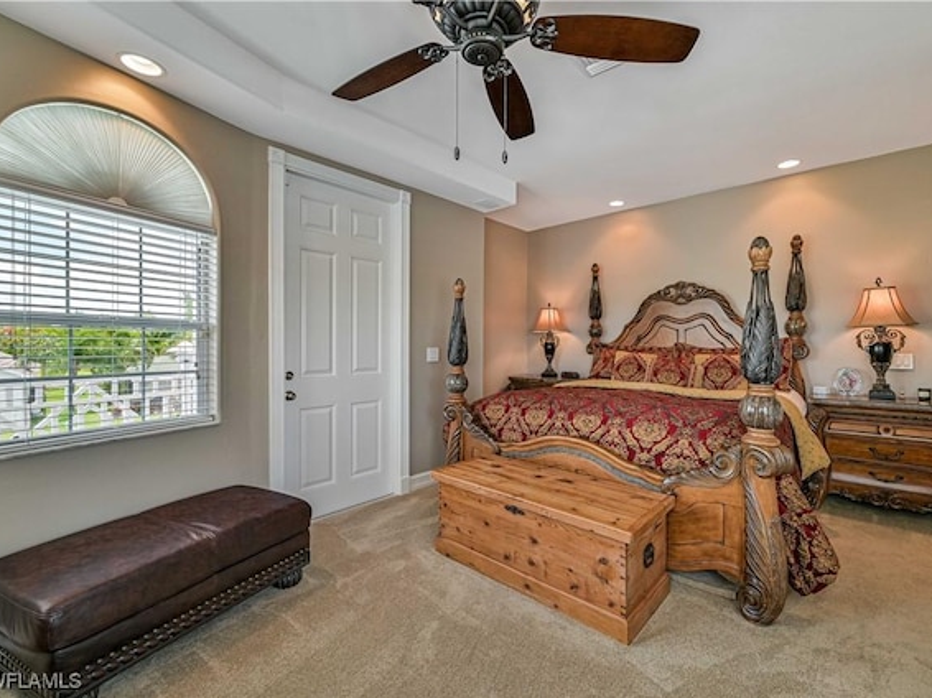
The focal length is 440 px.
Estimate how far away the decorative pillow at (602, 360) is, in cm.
430.7
